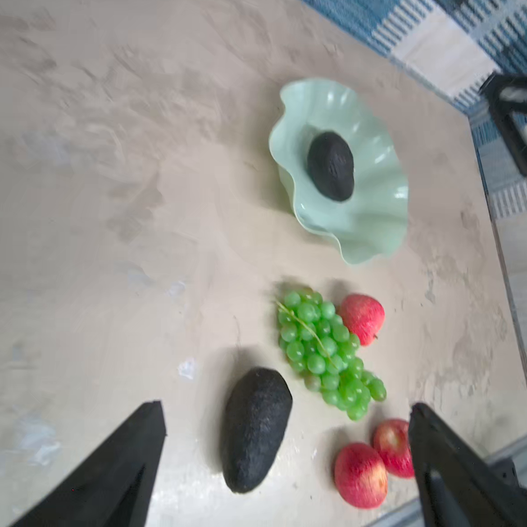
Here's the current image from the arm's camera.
Q1. On a centred gripper, which side is a bumper pad against the mint-green fruit bowl located at x=365, y=221 least needed, right or left?
A1. Left

Q2. To set a cup down as far from the mint-green fruit bowl located at x=365, y=221 as possible, which side of the image should it go on, right or left?
A2. Left

